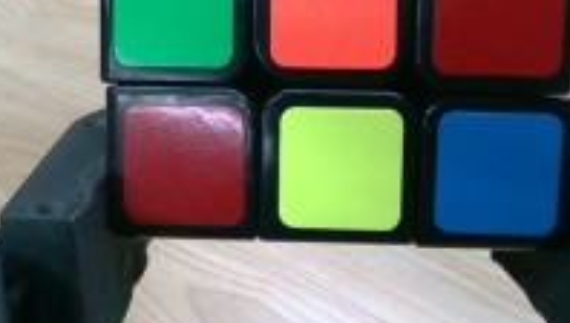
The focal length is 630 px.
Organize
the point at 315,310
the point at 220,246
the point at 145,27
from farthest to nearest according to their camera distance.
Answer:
the point at 220,246, the point at 315,310, the point at 145,27

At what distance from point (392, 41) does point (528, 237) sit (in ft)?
0.10

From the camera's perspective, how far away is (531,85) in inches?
3.02

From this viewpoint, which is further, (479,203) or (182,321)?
(182,321)

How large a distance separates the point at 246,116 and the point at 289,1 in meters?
0.01

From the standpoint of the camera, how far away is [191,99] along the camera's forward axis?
7.9 centimetres

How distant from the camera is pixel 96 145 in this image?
8.7cm

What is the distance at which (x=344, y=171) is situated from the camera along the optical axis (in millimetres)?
79

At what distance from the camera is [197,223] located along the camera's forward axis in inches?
3.21

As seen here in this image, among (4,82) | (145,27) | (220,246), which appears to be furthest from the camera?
(4,82)

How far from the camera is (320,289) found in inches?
8.43

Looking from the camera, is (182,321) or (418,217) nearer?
(418,217)

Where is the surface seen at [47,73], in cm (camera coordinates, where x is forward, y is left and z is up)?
(34.4, 13.3, 4.9)

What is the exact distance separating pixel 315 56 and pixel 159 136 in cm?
2.2

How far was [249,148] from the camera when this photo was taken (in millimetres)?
79

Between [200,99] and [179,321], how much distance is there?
151mm

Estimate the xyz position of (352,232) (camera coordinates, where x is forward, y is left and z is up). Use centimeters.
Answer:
(8.0, -0.8, -0.9)

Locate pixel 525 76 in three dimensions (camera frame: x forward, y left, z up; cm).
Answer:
(7.6, -2.9, 1.0)

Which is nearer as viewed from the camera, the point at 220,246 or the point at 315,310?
the point at 315,310

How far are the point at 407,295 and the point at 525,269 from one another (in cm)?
11.3

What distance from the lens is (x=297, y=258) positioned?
0.739ft

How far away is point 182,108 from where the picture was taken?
3.10 inches
